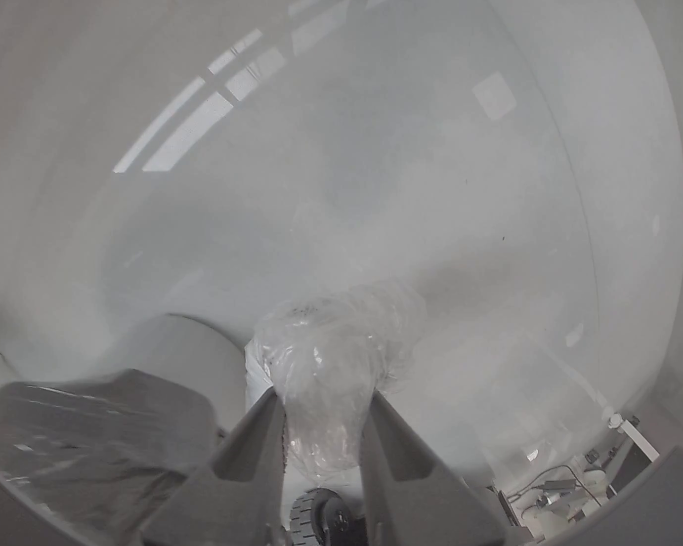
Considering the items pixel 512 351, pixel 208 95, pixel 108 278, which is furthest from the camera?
pixel 512 351

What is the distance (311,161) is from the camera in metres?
0.21

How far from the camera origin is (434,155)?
0.23 meters

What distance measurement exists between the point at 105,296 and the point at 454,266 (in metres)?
0.42

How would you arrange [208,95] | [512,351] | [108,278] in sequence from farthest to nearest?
1. [512,351]
2. [108,278]
3. [208,95]

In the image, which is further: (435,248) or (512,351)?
(512,351)

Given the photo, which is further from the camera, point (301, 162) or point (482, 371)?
point (482, 371)

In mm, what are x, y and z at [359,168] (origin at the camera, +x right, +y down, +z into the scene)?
(18, -95, 223)

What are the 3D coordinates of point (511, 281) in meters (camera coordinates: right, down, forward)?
(0.216, 0.014, 0.295)

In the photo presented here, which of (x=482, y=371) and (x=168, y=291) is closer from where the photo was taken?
(x=168, y=291)

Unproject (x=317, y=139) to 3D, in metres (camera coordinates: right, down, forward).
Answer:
(-0.020, -0.119, 0.209)

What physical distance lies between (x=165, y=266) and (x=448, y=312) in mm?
326

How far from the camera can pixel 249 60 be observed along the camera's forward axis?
0.17 meters

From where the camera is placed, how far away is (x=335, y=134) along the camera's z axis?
20.9 cm

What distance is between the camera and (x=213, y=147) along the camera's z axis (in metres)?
0.20

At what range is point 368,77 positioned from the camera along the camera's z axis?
191mm

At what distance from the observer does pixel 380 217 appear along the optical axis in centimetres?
24.4

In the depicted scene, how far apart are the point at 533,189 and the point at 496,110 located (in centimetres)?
10.1

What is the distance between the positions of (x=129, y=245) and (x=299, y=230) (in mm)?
190

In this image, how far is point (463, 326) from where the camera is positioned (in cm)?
31.0

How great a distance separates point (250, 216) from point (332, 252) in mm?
87

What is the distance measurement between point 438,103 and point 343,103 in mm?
93

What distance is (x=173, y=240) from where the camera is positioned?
225 mm
